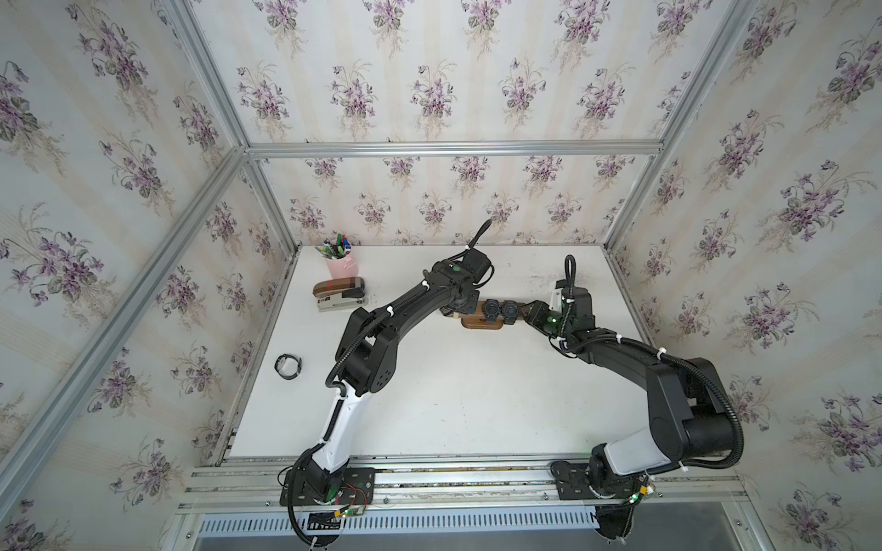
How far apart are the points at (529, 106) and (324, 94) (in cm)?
54.4
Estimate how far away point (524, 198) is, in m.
1.12
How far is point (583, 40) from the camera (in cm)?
79.8
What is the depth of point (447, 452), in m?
0.79
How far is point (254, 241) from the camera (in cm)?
102.4
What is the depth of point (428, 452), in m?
0.79
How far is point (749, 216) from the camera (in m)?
0.74
